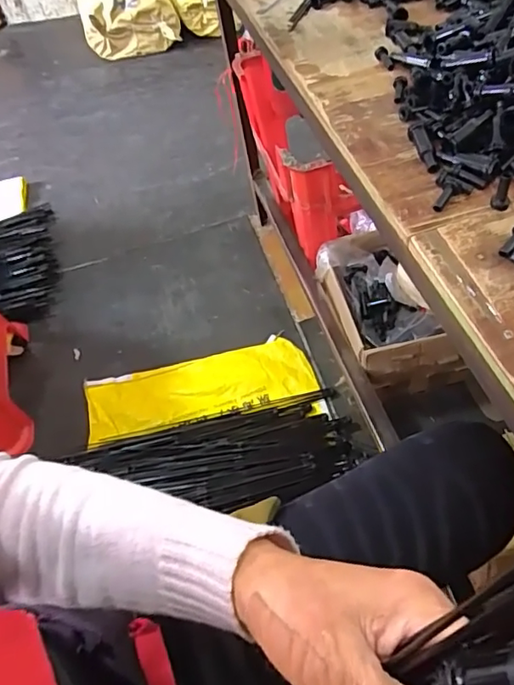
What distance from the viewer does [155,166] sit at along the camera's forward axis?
1.748 m

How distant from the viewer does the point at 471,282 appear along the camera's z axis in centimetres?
44.2

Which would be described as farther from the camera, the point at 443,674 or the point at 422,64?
the point at 422,64

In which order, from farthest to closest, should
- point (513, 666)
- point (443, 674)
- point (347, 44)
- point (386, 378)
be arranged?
point (386, 378) > point (347, 44) > point (443, 674) > point (513, 666)

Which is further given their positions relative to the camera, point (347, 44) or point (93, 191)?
point (93, 191)

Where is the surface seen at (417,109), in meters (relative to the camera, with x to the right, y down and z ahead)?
(0.187, -0.274, 0.571)

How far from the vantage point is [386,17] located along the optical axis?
2.300ft

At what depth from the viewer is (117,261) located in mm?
1520

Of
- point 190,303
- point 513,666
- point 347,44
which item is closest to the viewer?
point 513,666

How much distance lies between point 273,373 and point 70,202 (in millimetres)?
923

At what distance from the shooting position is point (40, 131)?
74.61 inches

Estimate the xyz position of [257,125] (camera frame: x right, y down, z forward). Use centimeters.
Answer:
(0.2, -51.8, 120.3)

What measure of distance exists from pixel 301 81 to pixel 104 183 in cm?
122.6

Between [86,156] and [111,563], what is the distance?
5.714 feet

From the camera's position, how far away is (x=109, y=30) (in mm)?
2041

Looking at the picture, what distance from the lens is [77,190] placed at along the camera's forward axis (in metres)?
1.706

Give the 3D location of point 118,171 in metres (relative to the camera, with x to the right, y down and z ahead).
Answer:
(-0.455, -0.577, 1.768)

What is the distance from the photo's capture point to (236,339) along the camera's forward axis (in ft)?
4.452

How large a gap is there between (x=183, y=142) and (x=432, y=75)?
4.325 ft

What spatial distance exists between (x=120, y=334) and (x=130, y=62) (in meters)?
1.297

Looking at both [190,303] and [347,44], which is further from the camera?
[190,303]

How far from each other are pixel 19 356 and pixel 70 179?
656mm

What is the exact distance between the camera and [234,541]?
11.47 inches
